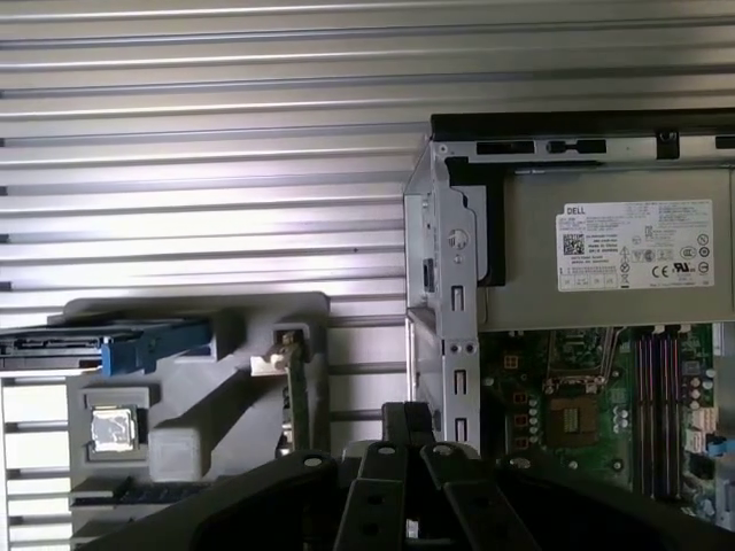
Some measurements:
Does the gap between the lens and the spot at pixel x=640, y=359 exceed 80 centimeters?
no
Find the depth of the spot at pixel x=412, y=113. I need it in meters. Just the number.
0.372
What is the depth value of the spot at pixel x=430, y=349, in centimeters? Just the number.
24.4
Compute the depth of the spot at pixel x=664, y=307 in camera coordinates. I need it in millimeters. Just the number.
220
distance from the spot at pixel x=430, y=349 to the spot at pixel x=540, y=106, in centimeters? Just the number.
24.5
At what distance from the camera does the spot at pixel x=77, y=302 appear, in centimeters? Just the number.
37.6
